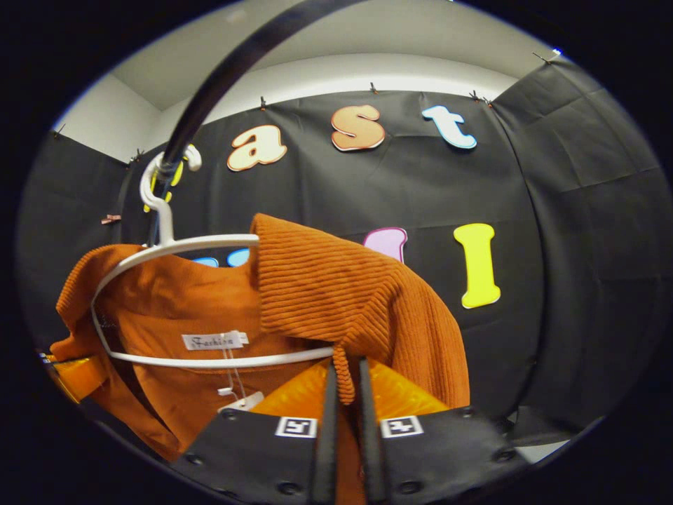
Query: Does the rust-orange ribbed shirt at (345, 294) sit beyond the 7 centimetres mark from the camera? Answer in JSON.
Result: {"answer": true}
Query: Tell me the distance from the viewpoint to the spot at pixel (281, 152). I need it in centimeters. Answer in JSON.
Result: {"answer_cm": 71.9}
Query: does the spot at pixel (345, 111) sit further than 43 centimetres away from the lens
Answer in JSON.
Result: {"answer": true}
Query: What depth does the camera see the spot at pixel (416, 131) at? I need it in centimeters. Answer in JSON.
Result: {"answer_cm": 70.0}
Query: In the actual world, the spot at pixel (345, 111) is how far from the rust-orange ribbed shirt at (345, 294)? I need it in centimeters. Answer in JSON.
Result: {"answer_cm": 91.3}
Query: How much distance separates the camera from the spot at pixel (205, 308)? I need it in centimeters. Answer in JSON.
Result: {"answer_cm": 14.8}
